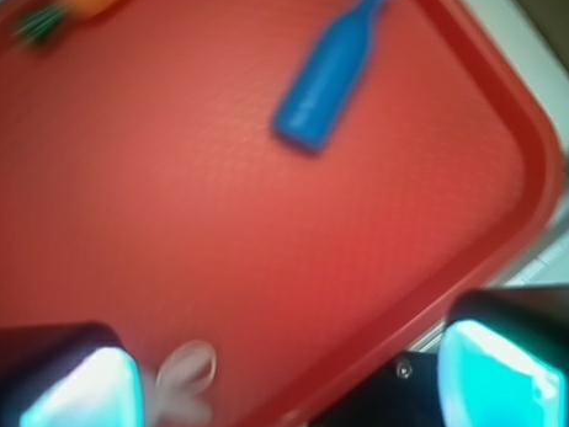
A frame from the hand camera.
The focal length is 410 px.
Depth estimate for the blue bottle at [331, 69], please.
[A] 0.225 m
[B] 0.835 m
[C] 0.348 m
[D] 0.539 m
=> A
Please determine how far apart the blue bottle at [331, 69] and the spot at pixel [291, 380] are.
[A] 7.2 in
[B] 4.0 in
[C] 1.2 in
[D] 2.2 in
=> A
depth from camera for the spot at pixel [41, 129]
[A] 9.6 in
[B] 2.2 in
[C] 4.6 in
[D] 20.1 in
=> A
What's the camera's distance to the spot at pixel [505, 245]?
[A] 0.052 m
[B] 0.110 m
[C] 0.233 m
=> C
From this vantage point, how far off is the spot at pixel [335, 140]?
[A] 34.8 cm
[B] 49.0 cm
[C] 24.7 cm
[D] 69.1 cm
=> C
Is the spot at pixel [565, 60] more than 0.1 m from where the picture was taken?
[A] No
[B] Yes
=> B
